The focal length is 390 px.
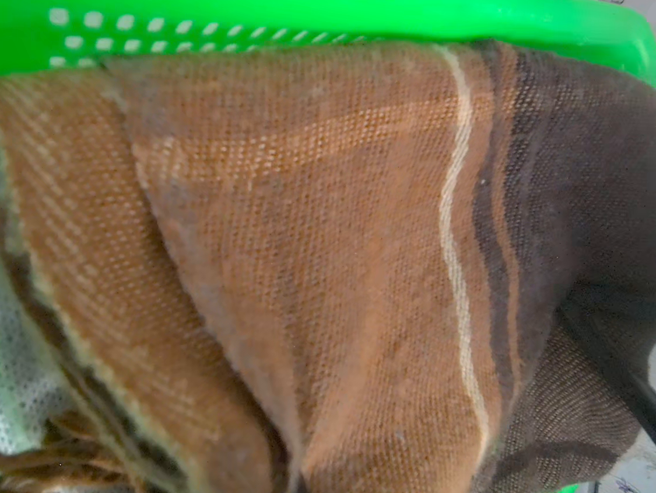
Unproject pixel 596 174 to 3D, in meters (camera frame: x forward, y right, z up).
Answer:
(0.184, 0.110, 0.028)

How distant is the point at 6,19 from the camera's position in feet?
0.217

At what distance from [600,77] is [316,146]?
5.39 inches

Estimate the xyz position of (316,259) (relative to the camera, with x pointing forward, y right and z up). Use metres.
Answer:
(0.103, -0.004, -0.003)

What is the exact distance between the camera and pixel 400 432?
129 millimetres

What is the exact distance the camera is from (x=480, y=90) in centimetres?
13.3

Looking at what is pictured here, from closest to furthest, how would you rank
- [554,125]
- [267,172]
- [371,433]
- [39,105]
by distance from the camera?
1. [39,105]
2. [267,172]
3. [371,433]
4. [554,125]

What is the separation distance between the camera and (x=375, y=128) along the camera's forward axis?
0.354 ft

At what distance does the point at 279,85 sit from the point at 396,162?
0.136 ft

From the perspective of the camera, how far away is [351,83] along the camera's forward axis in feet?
0.332

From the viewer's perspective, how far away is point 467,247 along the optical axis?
148 millimetres

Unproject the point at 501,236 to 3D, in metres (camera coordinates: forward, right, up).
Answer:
(0.160, 0.064, 0.003)

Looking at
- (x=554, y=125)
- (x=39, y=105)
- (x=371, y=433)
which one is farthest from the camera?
(x=554, y=125)

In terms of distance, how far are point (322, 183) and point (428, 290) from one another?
0.188 feet

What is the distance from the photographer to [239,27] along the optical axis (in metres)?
0.093

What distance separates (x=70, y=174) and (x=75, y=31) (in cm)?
3.0

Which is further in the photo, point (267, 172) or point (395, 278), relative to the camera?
point (395, 278)

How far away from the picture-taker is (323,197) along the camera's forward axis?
0.101m

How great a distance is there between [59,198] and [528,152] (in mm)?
153

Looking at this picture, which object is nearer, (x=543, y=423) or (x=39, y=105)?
(x=39, y=105)

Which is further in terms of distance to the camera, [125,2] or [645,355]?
[645,355]

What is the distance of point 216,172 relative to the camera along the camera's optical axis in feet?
0.279
